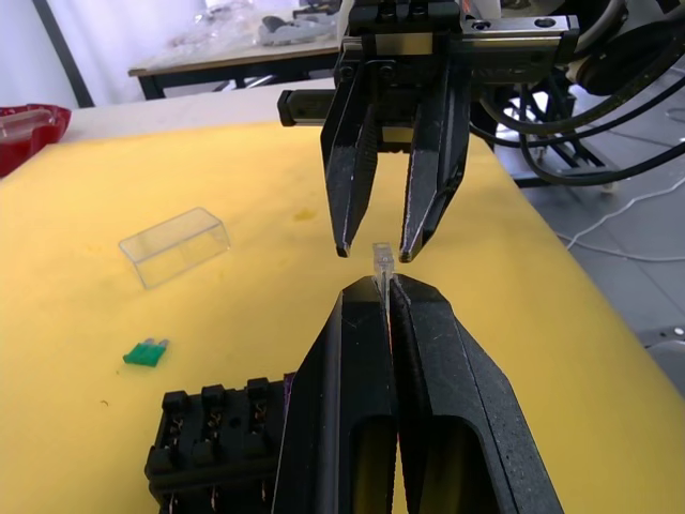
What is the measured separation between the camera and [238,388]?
21.6 cm

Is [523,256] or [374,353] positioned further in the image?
[523,256]

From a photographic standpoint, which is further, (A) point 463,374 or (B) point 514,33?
(B) point 514,33

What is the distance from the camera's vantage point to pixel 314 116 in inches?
7.44

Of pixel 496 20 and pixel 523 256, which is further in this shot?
pixel 523 256

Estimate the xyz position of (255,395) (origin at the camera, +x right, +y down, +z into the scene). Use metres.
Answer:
(-0.035, 0.060, 0.174)

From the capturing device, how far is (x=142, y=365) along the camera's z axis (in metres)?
0.237

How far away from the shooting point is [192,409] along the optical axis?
174 millimetres

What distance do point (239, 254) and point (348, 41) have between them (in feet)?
0.633

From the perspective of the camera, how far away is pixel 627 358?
0.197 m

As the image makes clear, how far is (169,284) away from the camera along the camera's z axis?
29.5cm

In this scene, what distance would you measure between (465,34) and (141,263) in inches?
10.46

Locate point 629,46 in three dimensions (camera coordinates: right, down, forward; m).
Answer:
(0.190, -0.134, 0.267)

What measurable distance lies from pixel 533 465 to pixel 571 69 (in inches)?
12.75

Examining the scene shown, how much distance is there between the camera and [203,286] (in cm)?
28.8

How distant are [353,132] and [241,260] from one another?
18.6 centimetres

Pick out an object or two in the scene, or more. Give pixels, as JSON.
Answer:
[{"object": "clear cover", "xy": [173, 245]}]

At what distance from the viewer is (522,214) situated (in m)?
0.302
